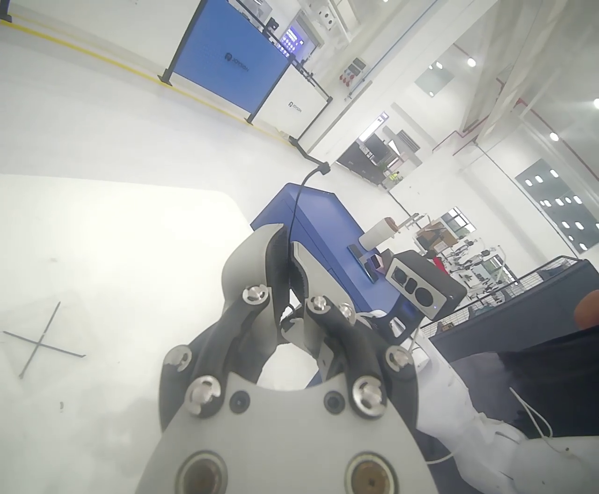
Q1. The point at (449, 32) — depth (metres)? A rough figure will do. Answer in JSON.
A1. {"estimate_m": 3.33}

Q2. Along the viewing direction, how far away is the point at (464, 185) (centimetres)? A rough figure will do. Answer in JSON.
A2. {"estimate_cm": 579}

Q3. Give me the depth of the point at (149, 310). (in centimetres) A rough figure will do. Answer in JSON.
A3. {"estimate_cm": 37}

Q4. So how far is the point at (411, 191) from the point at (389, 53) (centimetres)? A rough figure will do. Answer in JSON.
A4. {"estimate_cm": 375}

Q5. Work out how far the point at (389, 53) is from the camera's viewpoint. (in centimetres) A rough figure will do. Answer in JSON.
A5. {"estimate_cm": 347}

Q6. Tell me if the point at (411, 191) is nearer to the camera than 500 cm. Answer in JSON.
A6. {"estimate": false}

